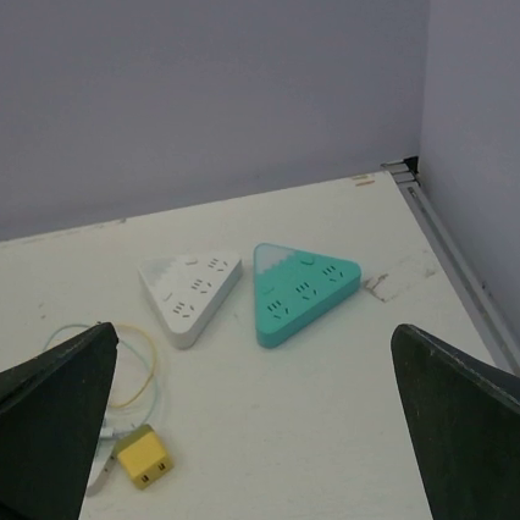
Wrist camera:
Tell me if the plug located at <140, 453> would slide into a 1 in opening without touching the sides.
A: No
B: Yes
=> A
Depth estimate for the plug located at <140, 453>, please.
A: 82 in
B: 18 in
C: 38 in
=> B
